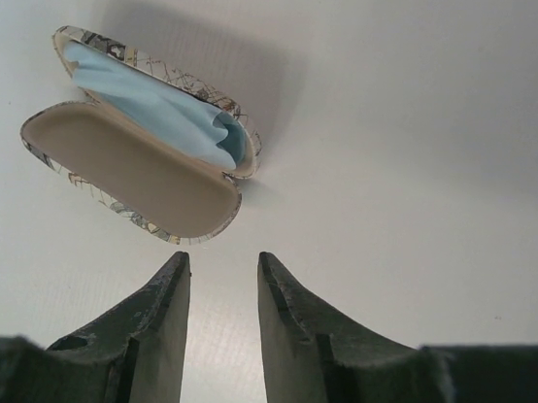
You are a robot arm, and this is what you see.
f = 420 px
**What's the distance between the gripper's fingertips and the light-blue cloth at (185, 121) in inches? Format: JSON**
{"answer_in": 4.5}

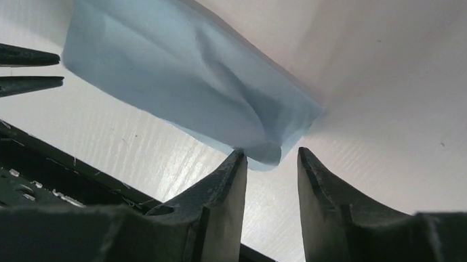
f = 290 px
**What's the distance between the gripper's fingertips and the light-blue cloth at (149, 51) in inches? Format: JSON**
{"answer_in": 3.2}

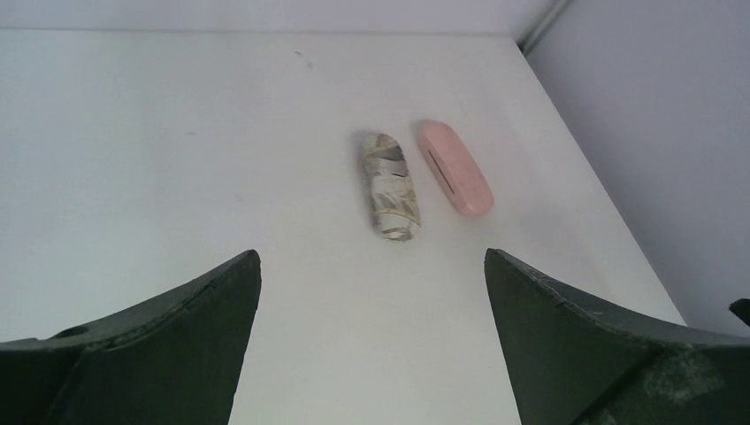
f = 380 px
**What's the distance between the gripper's fingertips and the pink case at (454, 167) in inches? Format: JSON**
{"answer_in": 16.6}

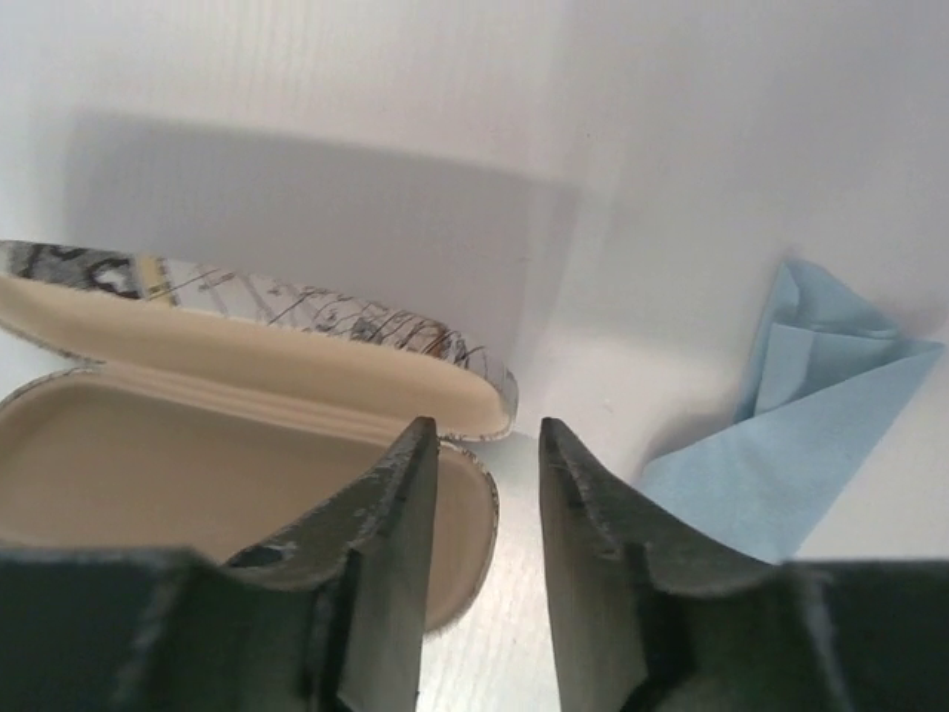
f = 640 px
**What's the distance between the gripper's fingertips and the case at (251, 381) in inches? Format: JSON**
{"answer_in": 3.0}

